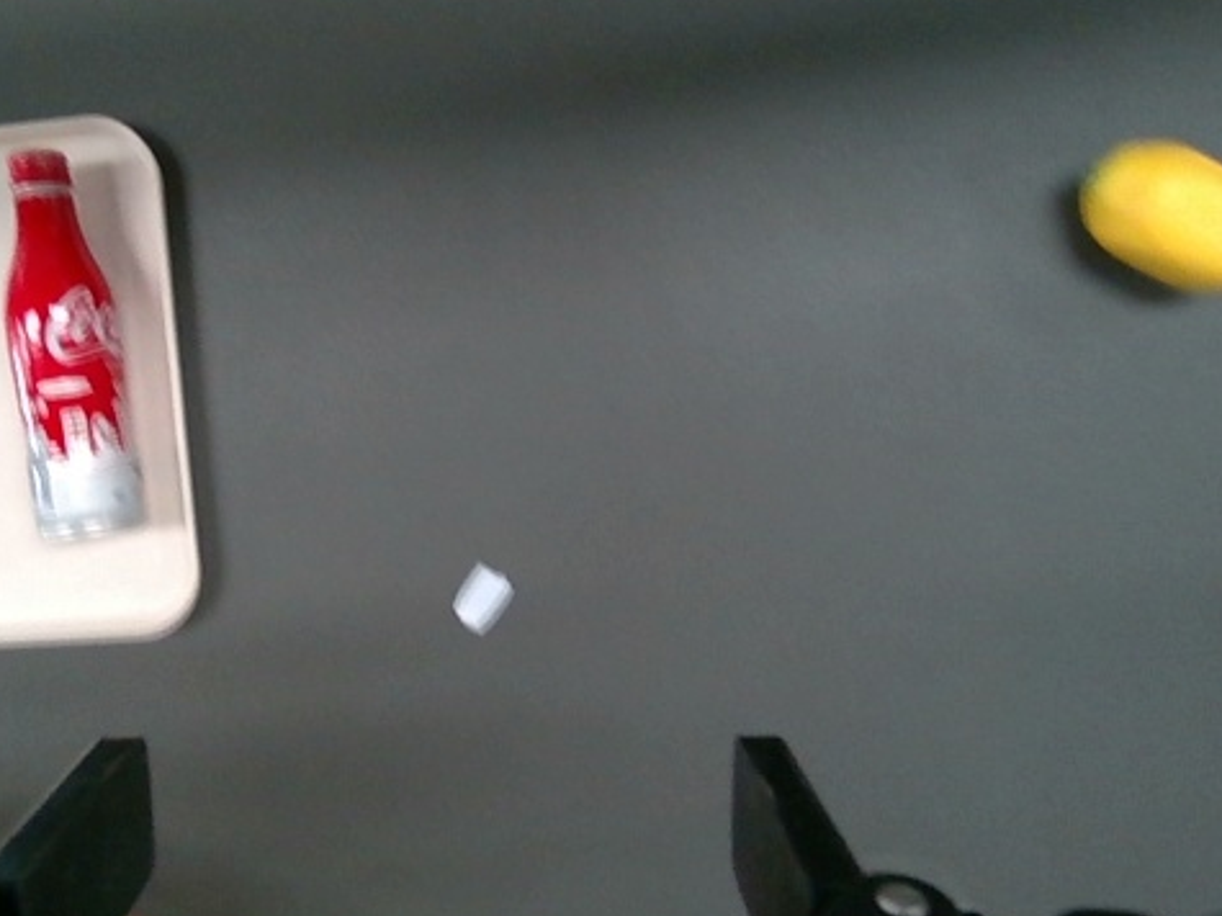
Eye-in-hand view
is the bottle located at column 60, row 310 thinner than 3 in across

yes

What's the depth of the bottle located at column 60, row 310 in this frame?

18.7 in

How long is the bottle located at column 60, row 310 at its longest point?

7.4 in

